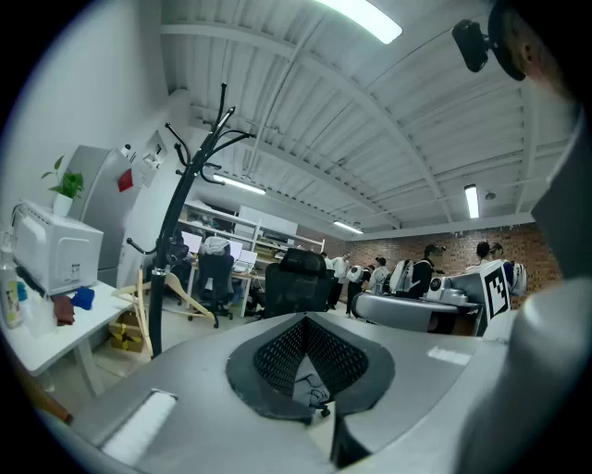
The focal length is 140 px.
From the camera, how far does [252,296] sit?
2123mm

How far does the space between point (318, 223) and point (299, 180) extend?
2004mm

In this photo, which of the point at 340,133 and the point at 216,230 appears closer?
the point at 340,133

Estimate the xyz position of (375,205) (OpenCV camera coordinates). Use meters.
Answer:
(1.816, -0.808, 3.054)

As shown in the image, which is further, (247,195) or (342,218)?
(342,218)

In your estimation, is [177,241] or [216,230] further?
[216,230]

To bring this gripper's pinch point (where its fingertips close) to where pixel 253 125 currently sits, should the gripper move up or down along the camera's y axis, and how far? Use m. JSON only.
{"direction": "up", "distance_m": 1.724}

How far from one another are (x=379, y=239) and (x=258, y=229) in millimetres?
3673

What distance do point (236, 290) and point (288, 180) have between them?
8.036 feet

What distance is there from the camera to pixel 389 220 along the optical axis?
333.8cm

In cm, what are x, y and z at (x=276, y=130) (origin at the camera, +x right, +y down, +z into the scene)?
(-33.1, -155.5, 170.6)

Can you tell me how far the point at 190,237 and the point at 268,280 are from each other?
2.477m

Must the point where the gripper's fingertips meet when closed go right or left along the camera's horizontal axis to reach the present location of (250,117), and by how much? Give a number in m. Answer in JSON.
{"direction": "left", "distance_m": 0.690}

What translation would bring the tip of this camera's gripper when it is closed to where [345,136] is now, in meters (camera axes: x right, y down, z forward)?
(0.620, -1.442, 1.486)

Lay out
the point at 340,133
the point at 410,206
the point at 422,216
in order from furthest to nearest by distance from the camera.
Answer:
1. the point at 422,216
2. the point at 410,206
3. the point at 340,133

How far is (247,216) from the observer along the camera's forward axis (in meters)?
4.342

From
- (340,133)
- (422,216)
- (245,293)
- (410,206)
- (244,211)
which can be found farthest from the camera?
(244,211)

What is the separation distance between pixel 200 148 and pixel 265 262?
9.788ft

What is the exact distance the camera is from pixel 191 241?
238.1 cm

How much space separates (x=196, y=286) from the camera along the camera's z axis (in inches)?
63.45

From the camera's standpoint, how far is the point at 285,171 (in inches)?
105.60

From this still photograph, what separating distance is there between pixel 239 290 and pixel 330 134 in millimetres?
2710

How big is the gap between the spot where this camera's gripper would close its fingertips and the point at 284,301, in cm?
88.0

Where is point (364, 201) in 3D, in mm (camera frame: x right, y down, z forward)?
(1479, -843, 2915)

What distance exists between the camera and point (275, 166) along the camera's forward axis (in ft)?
8.394

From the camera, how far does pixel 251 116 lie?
4.959 feet

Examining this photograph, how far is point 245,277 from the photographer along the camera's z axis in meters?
2.126
